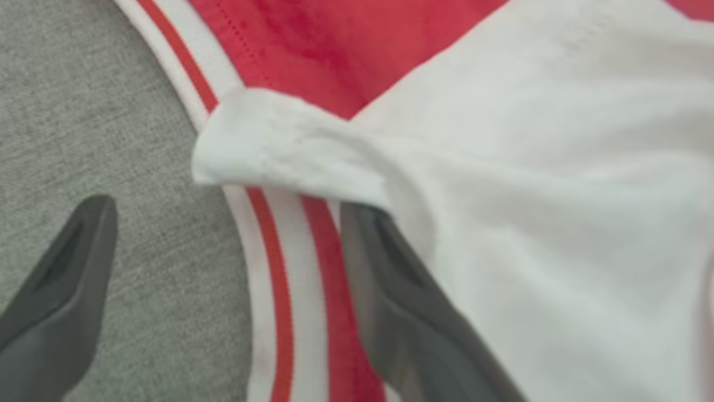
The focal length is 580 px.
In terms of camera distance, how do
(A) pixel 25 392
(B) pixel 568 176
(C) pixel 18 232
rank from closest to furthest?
(A) pixel 25 392 → (C) pixel 18 232 → (B) pixel 568 176

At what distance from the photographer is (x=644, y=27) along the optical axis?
148mm

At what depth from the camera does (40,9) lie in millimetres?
132

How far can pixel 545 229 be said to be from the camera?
123 mm

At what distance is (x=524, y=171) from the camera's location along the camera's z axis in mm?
122

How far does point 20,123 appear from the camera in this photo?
0.119 m

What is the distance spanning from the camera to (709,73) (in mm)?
145

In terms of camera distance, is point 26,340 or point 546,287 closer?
point 26,340

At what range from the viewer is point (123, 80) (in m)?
0.129

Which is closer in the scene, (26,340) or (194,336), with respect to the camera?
(26,340)

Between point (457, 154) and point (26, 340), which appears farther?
point (457, 154)

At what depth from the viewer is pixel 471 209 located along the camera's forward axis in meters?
0.120

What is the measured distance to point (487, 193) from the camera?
12.0cm

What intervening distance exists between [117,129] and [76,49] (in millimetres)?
26

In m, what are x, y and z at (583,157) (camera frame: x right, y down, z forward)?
(0.046, -0.009, 0.135)

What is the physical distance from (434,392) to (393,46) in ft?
0.282

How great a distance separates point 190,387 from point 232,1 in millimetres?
91

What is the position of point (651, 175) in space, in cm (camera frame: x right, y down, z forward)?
(5.9, -0.6, 13.5)

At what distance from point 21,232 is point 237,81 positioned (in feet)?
0.195

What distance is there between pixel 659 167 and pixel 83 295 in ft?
0.388

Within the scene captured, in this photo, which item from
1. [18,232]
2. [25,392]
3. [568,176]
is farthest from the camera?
[568,176]

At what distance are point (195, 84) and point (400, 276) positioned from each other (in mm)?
69

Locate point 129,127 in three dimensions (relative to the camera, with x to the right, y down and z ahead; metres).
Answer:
(-0.052, -0.017, 0.125)
